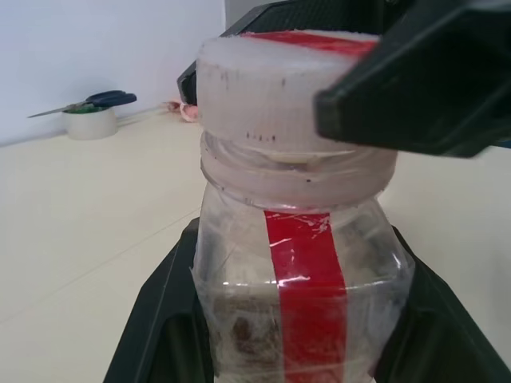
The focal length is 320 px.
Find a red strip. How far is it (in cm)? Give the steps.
Location: (304, 255)
Opposite edges: (279, 300), (344, 291)
Size in the image = sqrt((344 - 279)^2 + (300 - 291)^2) = 66 px
Real size ≈ 1.2 cm
Depth = focal length * real size / size in the image = 320 * 1.2 / 66 = 5.8 cm
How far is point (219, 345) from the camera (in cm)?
6.3
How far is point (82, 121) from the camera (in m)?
0.53
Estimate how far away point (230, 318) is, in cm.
6.0
